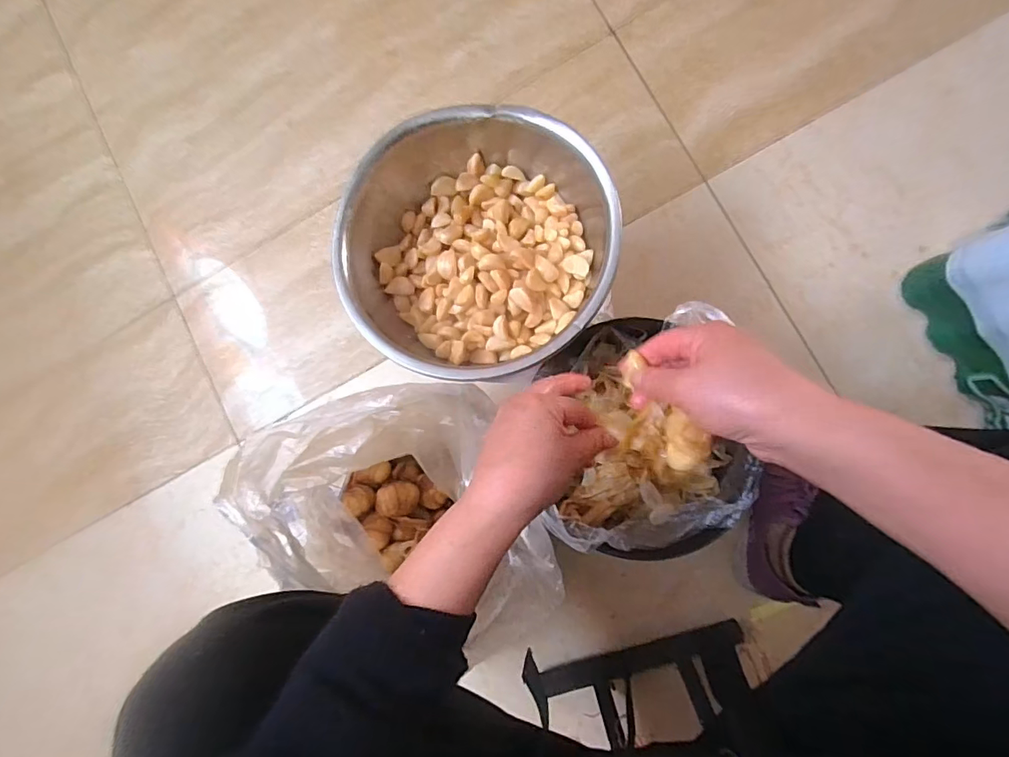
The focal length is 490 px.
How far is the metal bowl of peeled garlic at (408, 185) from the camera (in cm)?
49.7
